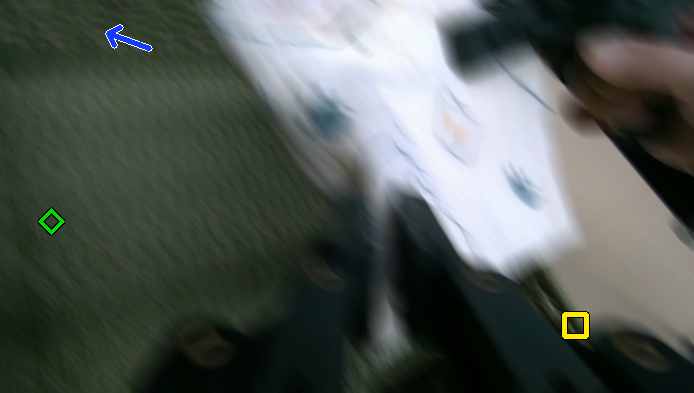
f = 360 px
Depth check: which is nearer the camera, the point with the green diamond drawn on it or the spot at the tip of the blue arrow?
point with the green diamond drawn on it
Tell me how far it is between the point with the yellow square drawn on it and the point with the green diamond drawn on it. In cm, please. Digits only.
32.1
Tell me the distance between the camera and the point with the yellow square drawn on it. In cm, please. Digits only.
20.0
